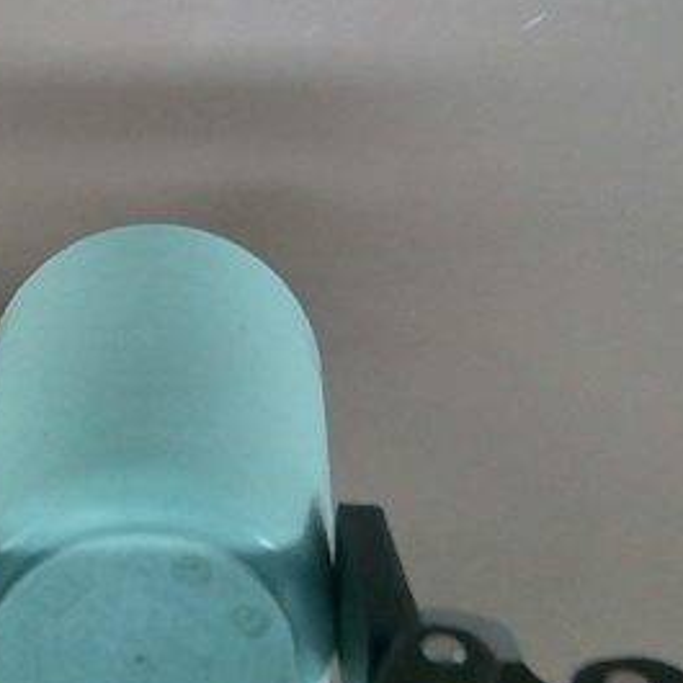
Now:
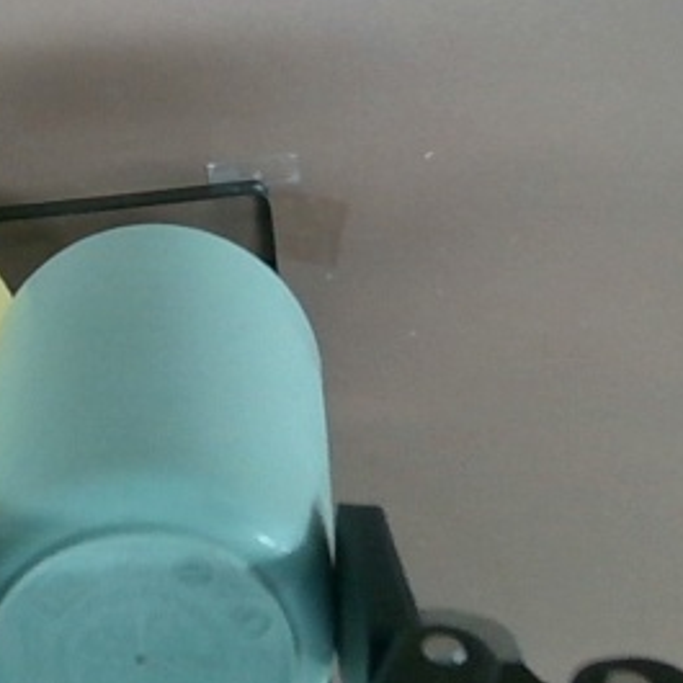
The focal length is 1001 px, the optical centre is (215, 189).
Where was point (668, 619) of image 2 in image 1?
hidden
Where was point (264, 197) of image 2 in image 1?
out of view
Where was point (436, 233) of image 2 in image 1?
hidden
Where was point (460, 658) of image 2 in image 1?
on the gripper
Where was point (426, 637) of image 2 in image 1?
on the gripper
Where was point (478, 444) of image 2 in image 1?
hidden
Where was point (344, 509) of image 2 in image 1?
on the gripper
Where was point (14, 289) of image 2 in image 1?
out of view
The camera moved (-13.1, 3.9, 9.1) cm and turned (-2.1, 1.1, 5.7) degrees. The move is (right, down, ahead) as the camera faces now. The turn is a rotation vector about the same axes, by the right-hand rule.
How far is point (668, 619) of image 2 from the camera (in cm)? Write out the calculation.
Same point in image 1: hidden, so can't triangulate
Depth ~ 37.8 cm
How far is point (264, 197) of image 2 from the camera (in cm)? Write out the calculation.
Same point in image 1: out of view, so can't triangulate
Depth ~ 33.1 cm
